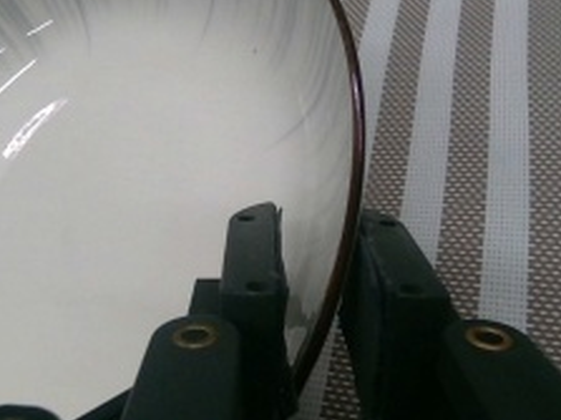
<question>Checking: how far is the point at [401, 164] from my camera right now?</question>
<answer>Roughly 16.7 cm.</answer>
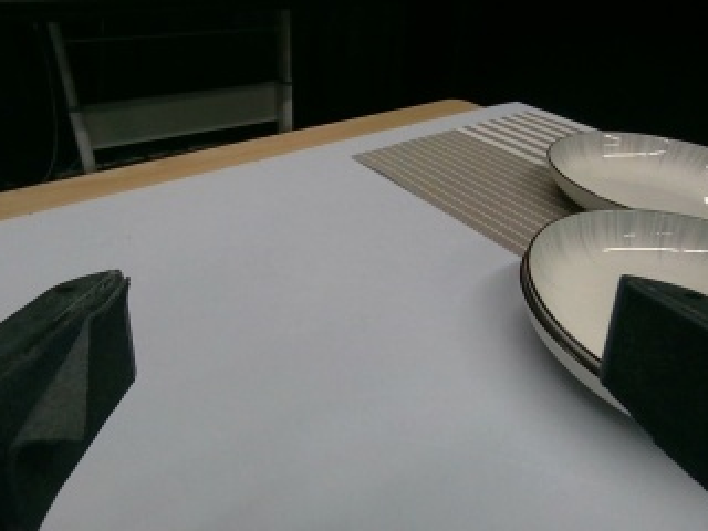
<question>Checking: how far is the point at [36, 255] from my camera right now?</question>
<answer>Roughly 31.5 cm.</answer>
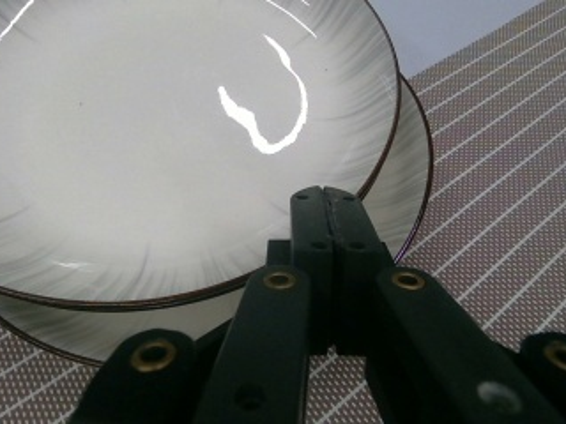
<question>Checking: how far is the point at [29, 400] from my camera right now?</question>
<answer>Roughly 12.6 cm.</answer>
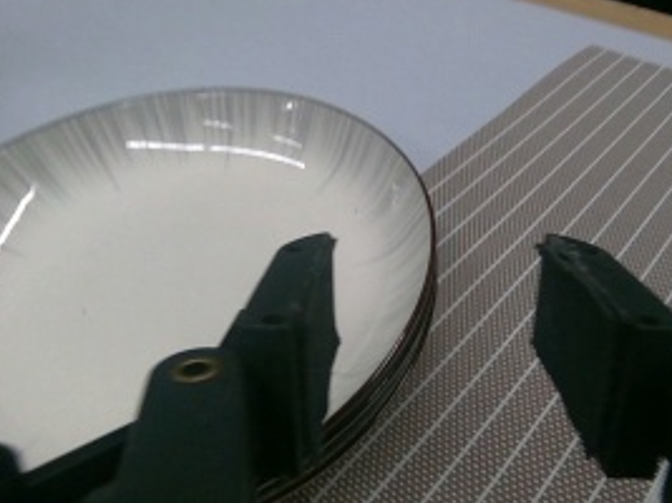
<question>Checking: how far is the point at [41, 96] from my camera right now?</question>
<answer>Roughly 35.0 cm.</answer>
